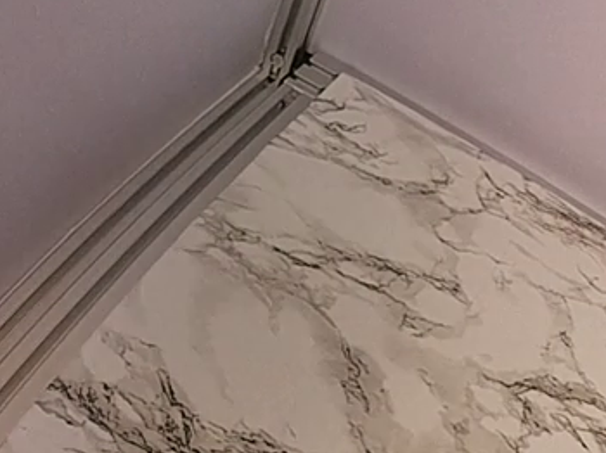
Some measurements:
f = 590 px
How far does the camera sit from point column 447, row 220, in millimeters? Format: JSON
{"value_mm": 417}
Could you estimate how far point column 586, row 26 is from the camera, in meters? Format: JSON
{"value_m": 0.411}
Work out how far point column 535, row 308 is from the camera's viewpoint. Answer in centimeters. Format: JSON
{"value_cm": 38.4}
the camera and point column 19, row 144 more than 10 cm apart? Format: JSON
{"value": true}
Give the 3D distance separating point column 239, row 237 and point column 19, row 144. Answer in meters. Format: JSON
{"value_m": 0.144}
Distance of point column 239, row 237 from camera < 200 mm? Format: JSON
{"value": false}
